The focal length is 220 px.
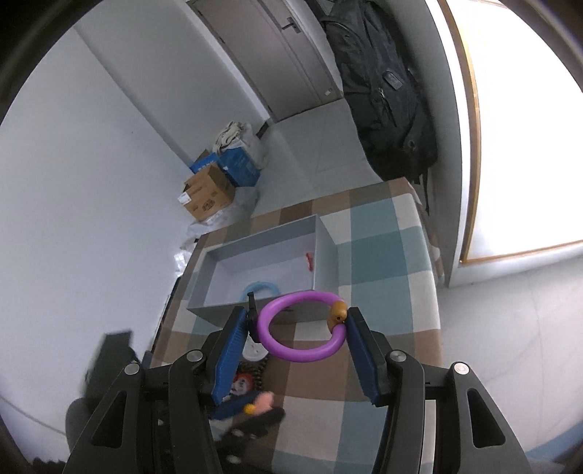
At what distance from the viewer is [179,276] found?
114.2 cm

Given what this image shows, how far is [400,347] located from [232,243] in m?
0.24

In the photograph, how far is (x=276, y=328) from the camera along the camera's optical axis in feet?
0.84

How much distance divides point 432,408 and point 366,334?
0.13m

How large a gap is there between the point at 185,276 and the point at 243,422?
349mm

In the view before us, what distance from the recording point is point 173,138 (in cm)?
119.6

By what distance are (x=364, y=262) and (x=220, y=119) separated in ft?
6.41

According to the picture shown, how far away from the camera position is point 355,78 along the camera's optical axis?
0.979 feet

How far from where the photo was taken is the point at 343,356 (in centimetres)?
19.9

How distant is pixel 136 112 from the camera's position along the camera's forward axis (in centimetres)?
89.2

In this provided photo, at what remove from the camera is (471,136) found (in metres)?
0.21

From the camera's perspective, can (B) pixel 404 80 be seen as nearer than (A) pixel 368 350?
No

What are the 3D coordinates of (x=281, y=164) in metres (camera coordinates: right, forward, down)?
(-0.114, 1.503, -0.624)

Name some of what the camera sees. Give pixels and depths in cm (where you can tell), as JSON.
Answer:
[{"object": "purple ring", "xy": [302, 326]}, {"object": "gray box", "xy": [324, 251], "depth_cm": 23.4}]

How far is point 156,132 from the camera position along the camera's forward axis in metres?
1.04

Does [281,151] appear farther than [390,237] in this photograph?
Yes

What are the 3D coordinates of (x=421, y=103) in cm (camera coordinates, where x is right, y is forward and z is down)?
(23.7, 31.0, -28.5)

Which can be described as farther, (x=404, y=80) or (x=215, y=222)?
(x=215, y=222)
